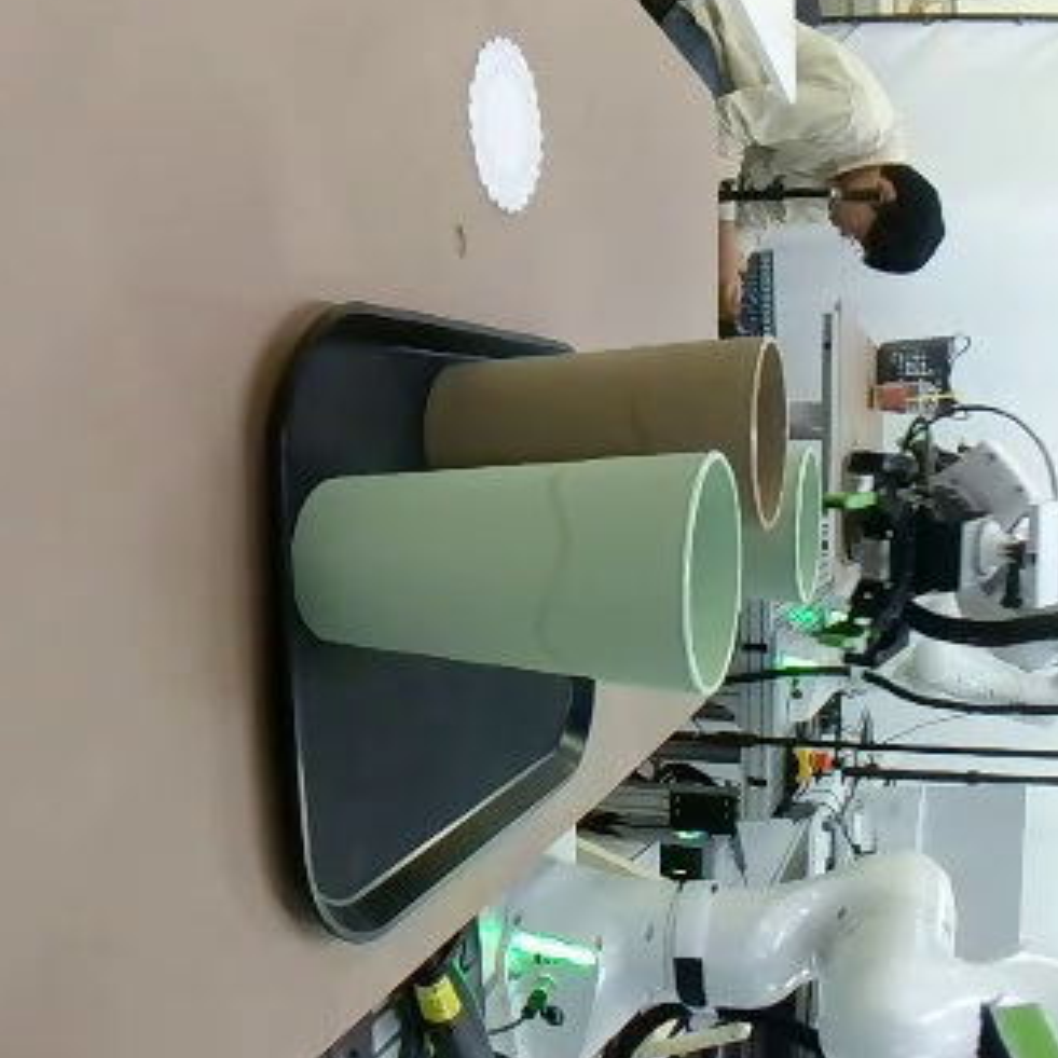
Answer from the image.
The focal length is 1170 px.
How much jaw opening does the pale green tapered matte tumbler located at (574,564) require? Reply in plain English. Around 6.8 centimetres across.
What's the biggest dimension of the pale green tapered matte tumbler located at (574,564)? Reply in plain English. Roughly 16.3 centimetres.
